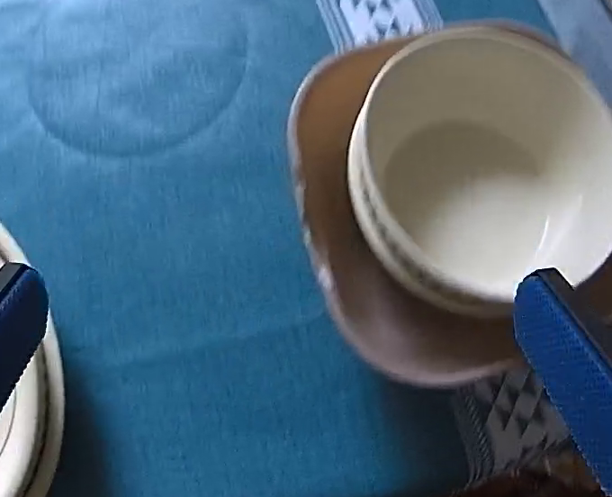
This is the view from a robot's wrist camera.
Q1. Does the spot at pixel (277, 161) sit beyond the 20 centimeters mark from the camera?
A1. Yes.

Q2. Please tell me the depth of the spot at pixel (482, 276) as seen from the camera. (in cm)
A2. 21.5

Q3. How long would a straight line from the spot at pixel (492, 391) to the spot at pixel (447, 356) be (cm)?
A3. 6.5

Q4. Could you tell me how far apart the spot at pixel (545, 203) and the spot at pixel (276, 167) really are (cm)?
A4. 12.7

